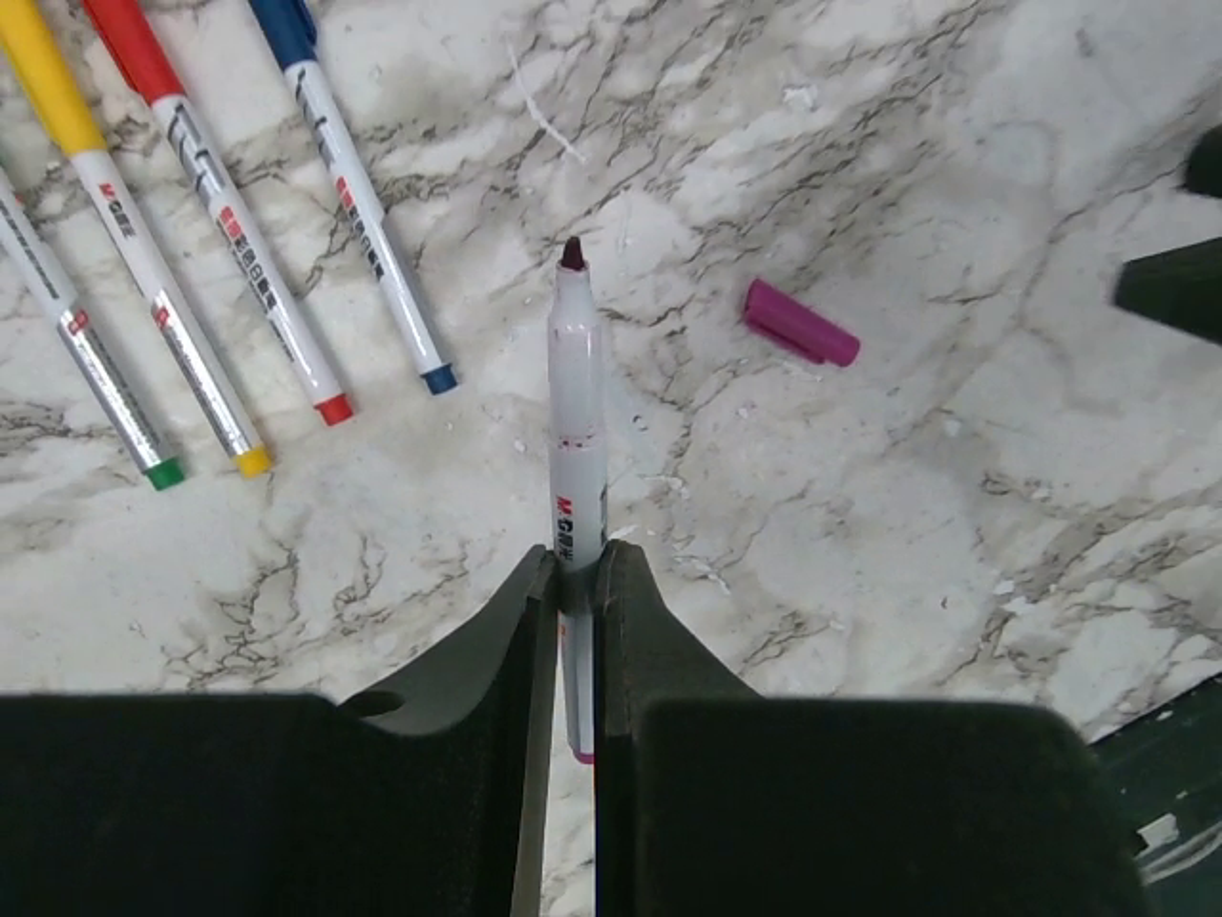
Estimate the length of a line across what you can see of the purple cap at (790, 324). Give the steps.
True size ~ 4.1 cm
Edges: (746, 298), (851, 362)
Size in pixels = sqrt((851 - 746)**2 + (362 - 298)**2) = 123 px
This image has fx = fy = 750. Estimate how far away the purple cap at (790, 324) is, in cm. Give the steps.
Distance from the camera = focal length * true size / size in pixels = 750 * 4.1 / 123 = 25.0 cm
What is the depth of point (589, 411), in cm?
11.8
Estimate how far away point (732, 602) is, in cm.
26.8
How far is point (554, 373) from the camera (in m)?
0.11
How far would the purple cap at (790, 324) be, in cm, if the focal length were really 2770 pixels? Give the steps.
Distance from the camera = focal length * true size / size in pixels = 2770 * 4.1 / 123 = 92.3 cm
